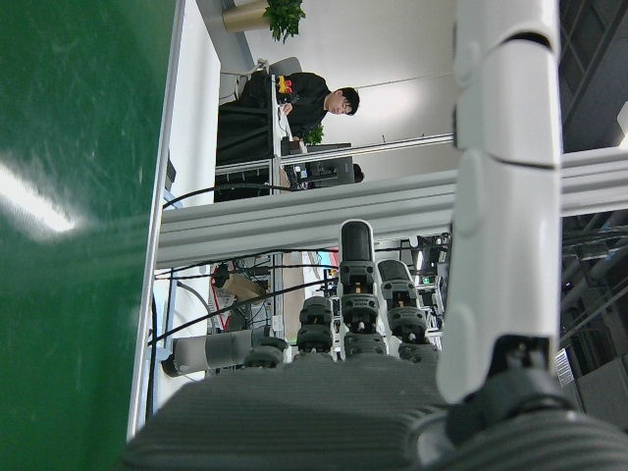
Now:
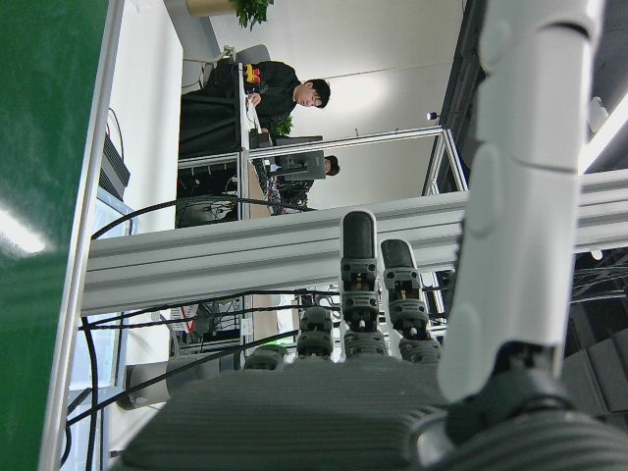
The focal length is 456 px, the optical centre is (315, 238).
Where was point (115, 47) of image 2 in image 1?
[173, 66]
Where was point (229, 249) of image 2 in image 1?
[256, 218]
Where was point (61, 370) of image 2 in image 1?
[144, 275]
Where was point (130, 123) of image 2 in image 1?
[175, 129]
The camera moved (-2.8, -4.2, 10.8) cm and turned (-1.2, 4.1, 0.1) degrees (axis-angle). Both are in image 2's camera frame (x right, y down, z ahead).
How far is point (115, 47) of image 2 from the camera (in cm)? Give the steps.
Same point in image 1: (173, 66)
Lens distortion: small
Corrected for the turn = (173, 66) rotated by (1.2, -4.1, -0.1) degrees = (135, 51)
Shift in x = 135 − 115 = 20 px
Pixels from centre = 135 − 315 = -180 px
Depth = (focal length × move right − pixels from centre × move ahead) / shift = (456 × (-2.8) − (-180) × 10.8) / 20 = (-1276.8 − (-1944)) / 20 = 667.2 / 20 = 33.4 cm
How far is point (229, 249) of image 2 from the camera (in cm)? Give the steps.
Same point in image 1: (256, 218)
Lens distortion: small
Corrected for the turn = (256, 218) rotated by (1.2, -4.1, -0.1) degrees = (222, 208)
Shift in y = 208 − 249 = -41 px
Pixels from centre = 208 − 238 = -30 px
Depth = (focal length × move down − pixels from centre × move ahead) / shift = (456 × (-4.2) − (-30) × 10.8) / (-41) = (-1915.2 − (-324)) / (-41) = -1591.2 / (-41) = 38.8 cm
